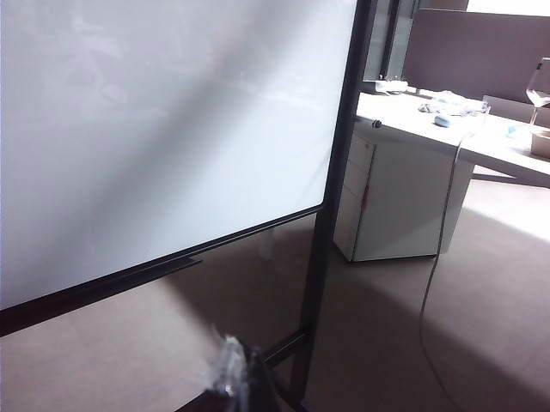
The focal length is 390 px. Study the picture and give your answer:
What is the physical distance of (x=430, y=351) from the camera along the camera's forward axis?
1.424 m

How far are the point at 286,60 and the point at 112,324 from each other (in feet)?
3.908

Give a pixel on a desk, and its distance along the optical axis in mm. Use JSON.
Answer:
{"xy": [464, 129], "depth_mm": 1185}

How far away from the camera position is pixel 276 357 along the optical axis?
0.894 metres

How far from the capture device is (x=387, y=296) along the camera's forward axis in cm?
169.4

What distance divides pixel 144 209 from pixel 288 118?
26.3 cm

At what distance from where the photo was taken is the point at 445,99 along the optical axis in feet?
5.244

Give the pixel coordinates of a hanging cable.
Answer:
(443, 227)

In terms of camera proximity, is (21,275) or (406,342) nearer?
(21,275)

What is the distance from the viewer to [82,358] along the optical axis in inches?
48.90

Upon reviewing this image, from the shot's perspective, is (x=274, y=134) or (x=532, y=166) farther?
(x=532, y=166)

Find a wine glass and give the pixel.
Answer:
(540, 86)

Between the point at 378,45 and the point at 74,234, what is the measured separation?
3.565 m

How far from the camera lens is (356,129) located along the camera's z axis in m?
1.712

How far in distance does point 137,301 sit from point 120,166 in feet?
3.881

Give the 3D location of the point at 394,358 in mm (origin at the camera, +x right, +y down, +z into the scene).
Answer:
(395, 532, 1375)

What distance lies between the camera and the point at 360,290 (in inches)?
67.50

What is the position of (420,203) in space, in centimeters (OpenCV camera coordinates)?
(66.0, -1.5, 186.4)

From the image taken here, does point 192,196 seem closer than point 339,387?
Yes

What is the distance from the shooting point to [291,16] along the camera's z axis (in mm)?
548

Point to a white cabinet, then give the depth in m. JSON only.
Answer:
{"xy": [395, 197], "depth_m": 1.797}
